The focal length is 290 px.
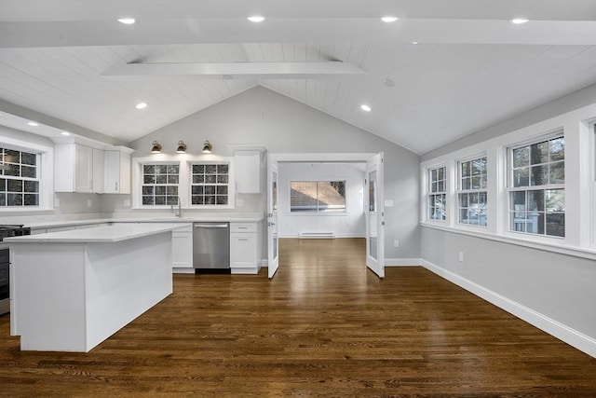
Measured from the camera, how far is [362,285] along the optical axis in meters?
4.20

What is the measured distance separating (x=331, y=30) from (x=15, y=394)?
10.4 feet

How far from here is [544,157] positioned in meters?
2.92

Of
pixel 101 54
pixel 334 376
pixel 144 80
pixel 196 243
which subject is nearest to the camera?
pixel 334 376

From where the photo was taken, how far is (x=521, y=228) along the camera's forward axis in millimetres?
3229

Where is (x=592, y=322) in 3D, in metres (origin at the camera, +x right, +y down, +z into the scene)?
(2.34, 0.98, 2.28)

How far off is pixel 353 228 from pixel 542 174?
285 inches

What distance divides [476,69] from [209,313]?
11.8 ft

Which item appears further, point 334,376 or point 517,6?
point 334,376

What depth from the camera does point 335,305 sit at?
339 centimetres

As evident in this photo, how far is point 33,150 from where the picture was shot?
4254mm

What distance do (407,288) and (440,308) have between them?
2.49 feet

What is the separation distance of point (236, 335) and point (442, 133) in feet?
12.7

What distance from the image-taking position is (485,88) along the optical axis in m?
2.81

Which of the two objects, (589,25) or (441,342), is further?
(441,342)

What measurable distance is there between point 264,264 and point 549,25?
492cm

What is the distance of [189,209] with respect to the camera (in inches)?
216

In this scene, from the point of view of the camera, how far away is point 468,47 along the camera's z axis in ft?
7.95

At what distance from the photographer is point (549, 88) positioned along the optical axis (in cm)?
249

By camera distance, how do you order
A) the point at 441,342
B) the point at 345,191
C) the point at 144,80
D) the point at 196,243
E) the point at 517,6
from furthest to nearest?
1. the point at 345,191
2. the point at 196,243
3. the point at 144,80
4. the point at 441,342
5. the point at 517,6

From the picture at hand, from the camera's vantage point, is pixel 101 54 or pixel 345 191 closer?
pixel 101 54

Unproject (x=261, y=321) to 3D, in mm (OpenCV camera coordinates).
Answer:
(-377, 1250, 2939)

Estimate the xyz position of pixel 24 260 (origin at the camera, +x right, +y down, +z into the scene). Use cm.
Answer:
(-222, 50, 234)
